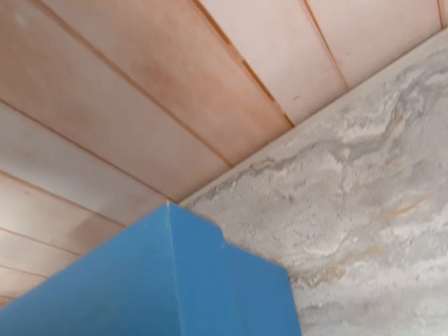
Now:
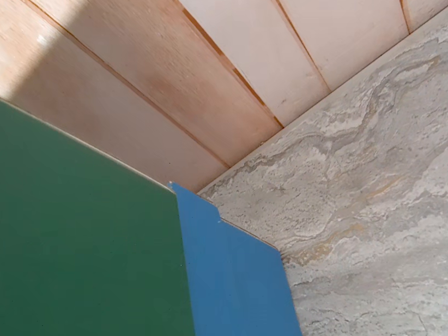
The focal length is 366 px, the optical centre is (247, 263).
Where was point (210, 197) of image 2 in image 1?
[211, 202]
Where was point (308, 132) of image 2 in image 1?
[322, 136]
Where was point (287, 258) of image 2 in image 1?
[295, 277]
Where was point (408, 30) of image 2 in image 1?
[441, 24]
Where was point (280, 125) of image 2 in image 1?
[291, 124]
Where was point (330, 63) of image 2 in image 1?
[351, 58]
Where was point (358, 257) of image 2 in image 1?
[376, 284]
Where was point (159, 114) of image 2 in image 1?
[156, 107]
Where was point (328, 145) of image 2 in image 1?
[345, 153]
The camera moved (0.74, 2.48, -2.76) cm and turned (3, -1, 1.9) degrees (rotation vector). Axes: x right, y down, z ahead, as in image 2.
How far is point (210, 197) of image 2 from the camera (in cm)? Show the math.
Same point in image 1: (211, 202)
Lens distortion: small, but non-square pixels can throw off triangulation
Depth by eye ≈ 34.5 cm
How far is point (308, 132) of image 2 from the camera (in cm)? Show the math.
Same point in image 1: (322, 136)
Lens distortion: small, but non-square pixels can throw off triangulation
Depth by eye ≈ 29.5 cm
